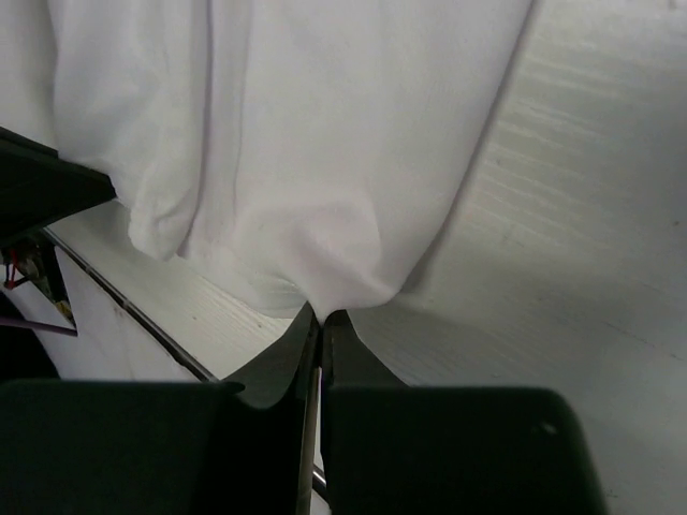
Estimate depth: point column 289, row 98. Measure in inches. Digits only.
=> 5
Estimate the camera's range to point column 614, row 401. Measure in inches. Digits only.
=> 4
What is the distance between the camera and point column 224, row 236, in inches? Digits only.
=> 7
